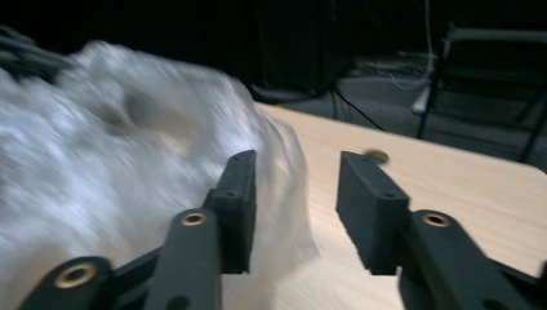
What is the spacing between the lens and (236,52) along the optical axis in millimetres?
1780

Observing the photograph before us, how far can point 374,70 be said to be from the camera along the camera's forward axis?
226.2 centimetres

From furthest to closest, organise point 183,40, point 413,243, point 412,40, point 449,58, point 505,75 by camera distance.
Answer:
point 412,40 > point 183,40 > point 449,58 > point 505,75 > point 413,243

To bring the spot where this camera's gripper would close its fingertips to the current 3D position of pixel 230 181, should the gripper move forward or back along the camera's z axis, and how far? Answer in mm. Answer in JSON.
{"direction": "back", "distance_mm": 28}

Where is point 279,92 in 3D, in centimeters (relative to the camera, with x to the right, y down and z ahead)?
(4.7, -45.6, 205.8)

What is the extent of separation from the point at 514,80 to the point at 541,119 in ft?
0.69

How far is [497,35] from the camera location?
141.8 cm

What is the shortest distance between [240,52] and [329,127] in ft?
4.44

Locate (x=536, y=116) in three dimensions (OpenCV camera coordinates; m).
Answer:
(1.464, -0.210, 1.551)

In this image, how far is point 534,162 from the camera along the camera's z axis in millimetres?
1332

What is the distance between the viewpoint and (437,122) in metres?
1.65

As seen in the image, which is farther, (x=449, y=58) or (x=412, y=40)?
(x=412, y=40)

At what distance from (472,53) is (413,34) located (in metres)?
0.85

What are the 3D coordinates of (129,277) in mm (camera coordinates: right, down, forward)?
(-33, 28, 64)

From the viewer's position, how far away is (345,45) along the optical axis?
80.82 inches

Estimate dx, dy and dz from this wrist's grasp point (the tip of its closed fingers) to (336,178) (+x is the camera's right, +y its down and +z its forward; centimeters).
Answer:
(10.2, 3.6, 38.3)

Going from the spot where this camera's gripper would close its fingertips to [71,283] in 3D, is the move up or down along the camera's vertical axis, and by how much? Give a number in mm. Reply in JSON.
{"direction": "down", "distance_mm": 19}

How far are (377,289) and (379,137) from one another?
0.32m

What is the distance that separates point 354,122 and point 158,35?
127.1 centimetres

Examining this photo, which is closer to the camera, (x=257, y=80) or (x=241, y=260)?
(x=241, y=260)

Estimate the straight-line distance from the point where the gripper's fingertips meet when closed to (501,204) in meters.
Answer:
0.45

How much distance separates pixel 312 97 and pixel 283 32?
49.8cm

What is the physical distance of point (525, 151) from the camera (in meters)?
1.24

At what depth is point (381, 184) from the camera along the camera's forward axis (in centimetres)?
7.9

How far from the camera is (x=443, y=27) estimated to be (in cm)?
187.7

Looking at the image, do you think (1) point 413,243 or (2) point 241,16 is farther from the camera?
(2) point 241,16

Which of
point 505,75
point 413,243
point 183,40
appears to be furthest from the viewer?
point 183,40
